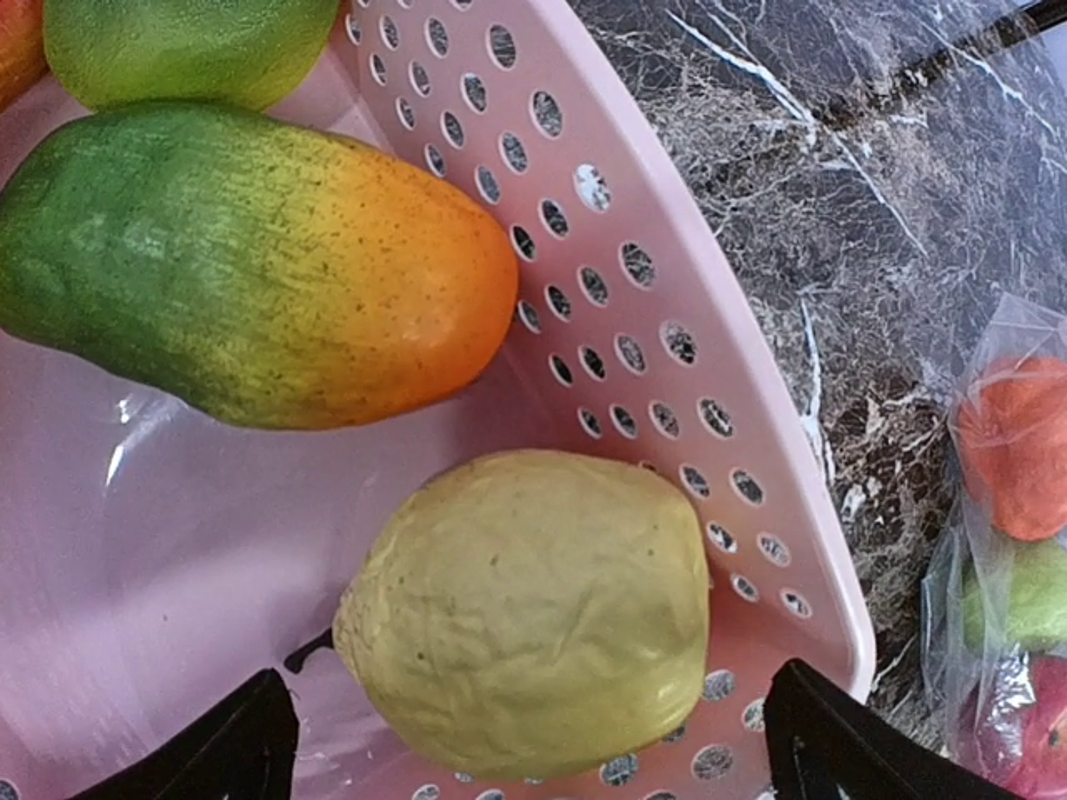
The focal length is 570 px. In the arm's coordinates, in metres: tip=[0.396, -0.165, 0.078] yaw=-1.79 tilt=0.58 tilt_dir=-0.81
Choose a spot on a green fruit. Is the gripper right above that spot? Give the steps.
Green fruit: at (117, 50)
Spot straight below the gripper: (533, 705)
Gap right in the image ≈ -0.084 m
Gap up in the image ≈ 0.125 m
Image right, in the arm's axes = (cos(yaw), sin(yaw)) = (cos(-1.79), sin(-1.79)) = (-0.217, -0.976)
Image up, in the arm's axes = (-sin(yaw), cos(yaw)) = (0.976, -0.217)
Move = gap right × image right + gap up × image up = -0.084 × (-0.217, -0.976) + 0.125 × (0.976, -0.217) = (0.140, 0.055) m
Goal = tip + move = (0.396, -0.165) + (0.140, 0.055) = (0.536, -0.110) m
Length of the move = √(0.140² + 0.055²) = 0.150 m
Lined up (within 0.02 m)? 0.150 ≥ 0.02, so no
